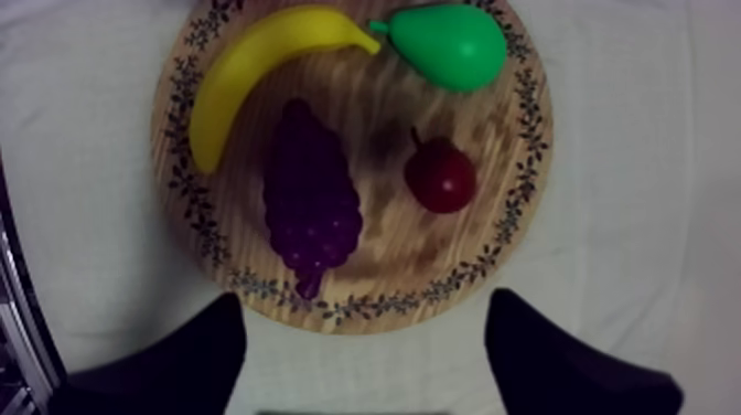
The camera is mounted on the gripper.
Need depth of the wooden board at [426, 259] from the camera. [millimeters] I'd say 314 mm.
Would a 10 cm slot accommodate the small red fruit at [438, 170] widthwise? Yes.
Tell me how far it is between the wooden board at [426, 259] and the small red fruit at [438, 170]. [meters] 0.074 m or so.
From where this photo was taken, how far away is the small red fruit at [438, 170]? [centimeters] The small red fruit at [438, 170] sits about 27.4 cm away.
